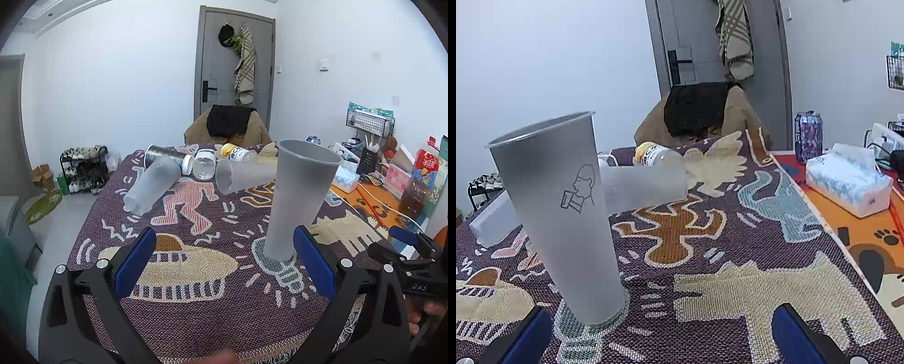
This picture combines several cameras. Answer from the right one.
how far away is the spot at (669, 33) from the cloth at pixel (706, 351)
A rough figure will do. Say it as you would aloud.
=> One thousand eight hundred fifty-eight millimetres
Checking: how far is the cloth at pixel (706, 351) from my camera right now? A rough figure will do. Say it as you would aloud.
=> One hundred ninety-five millimetres
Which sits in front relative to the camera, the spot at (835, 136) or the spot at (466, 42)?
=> The spot at (835, 136)
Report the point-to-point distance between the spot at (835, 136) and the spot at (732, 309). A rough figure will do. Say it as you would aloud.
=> One thousand three hundred fifty-one millimetres
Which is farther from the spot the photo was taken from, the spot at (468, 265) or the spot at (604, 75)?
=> The spot at (604, 75)
